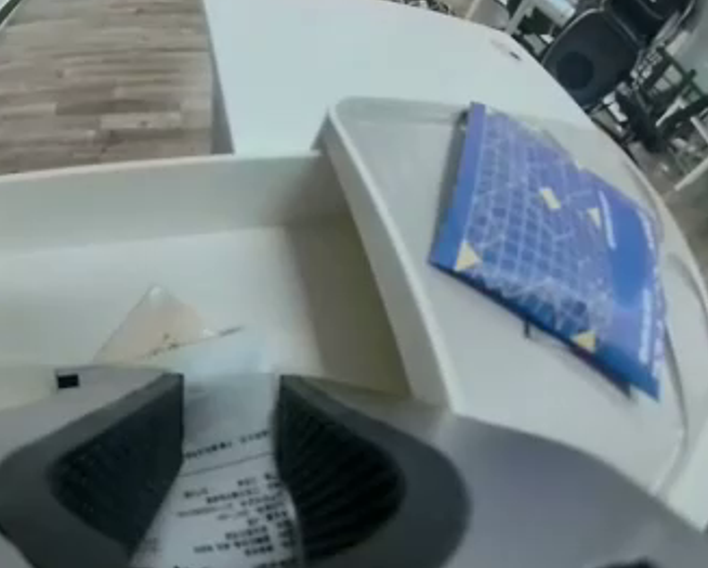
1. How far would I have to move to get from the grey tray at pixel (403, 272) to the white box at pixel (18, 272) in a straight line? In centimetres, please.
14.9 cm or so.
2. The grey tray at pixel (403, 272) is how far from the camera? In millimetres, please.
89 mm from the camera.
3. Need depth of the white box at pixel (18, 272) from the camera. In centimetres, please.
Approximately 9.0 cm.
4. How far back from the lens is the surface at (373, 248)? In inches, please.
3.9 in or so.
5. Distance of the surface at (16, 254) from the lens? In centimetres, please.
Looks like 9.1 cm.
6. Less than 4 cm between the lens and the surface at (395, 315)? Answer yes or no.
no
